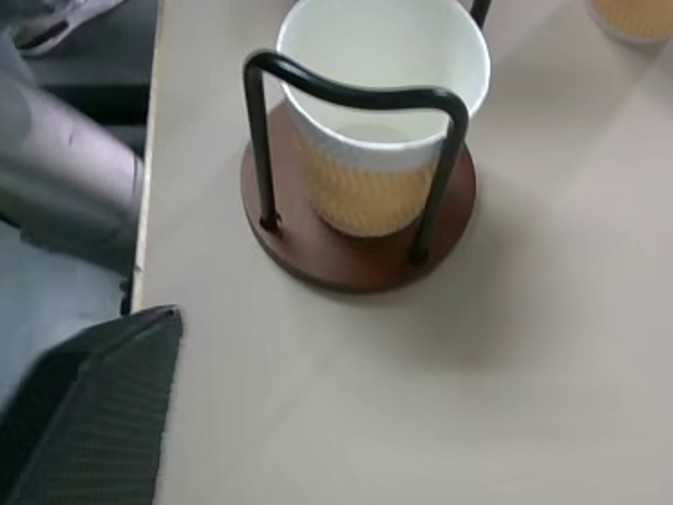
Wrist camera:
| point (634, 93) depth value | 35.6 cm |
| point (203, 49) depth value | 36.0 cm |
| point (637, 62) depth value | 36.4 cm |
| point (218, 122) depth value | 34.4 cm |
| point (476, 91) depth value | 23.6 cm |
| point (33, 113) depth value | 45.6 cm |
